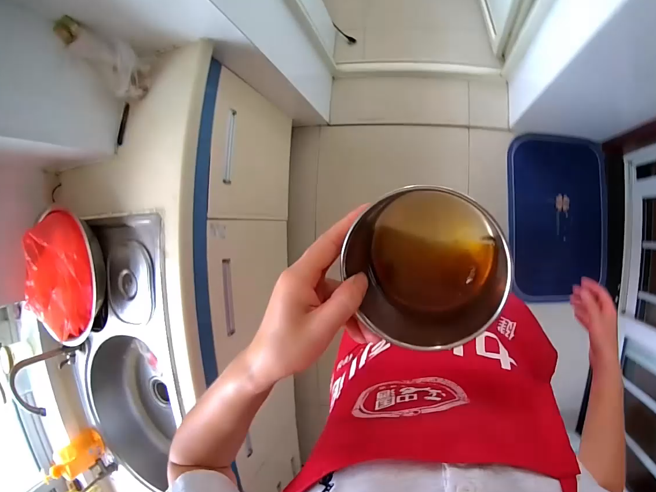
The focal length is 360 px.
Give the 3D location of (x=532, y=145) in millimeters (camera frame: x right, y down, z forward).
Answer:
(789, -418, 1207)

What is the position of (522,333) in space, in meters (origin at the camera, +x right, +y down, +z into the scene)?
(0.293, 0.133, 0.472)

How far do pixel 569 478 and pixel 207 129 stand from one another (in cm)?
87.2

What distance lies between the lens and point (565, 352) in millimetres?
1025

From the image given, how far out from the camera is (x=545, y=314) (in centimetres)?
113.8

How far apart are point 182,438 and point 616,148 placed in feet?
5.458

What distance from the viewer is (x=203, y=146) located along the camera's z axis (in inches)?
29.79

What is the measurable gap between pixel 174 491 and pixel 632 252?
158.1 cm

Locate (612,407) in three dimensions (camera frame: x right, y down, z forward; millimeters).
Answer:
(370, 216, 327)

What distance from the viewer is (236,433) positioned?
0.303 m

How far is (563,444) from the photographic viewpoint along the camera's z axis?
7.17 inches

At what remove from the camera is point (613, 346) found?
0.364 m

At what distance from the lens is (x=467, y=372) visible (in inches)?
13.71

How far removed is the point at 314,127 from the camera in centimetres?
139.6

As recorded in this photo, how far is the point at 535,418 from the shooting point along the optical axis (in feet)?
0.725

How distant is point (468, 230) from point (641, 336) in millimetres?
1297
